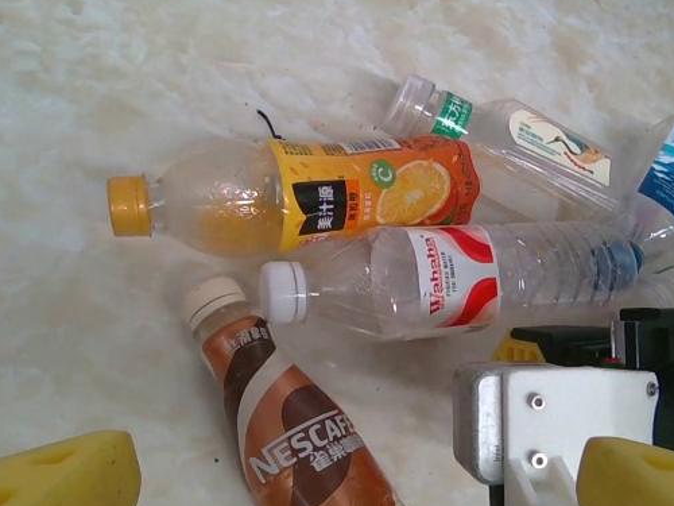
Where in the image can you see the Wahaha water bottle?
[445,279]

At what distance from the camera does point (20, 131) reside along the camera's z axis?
1.003 ft

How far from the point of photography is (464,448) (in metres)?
0.193

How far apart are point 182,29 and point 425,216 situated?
21.4 centimetres

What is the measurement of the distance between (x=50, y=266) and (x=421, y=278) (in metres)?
0.193

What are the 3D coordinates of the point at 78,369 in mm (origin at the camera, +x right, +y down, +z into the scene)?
(-128, 57, 264)

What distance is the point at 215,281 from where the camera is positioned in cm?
27.3

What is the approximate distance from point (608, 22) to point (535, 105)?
16.9cm

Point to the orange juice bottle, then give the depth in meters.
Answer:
[324, 192], 0.278 meters

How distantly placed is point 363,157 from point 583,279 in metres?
0.157

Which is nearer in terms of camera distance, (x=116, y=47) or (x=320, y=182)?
(x=320, y=182)

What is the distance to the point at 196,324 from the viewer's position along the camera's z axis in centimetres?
26.4

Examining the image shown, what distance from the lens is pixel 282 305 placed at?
262mm

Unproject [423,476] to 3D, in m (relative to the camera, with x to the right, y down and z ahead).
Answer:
(0.048, 0.124, 0.288)

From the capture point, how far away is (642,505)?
7.3 cm

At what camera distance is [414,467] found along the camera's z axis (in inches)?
11.37

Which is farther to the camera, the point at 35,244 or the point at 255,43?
the point at 255,43

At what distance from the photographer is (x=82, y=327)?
0.272m

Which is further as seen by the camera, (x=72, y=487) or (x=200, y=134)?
(x=200, y=134)
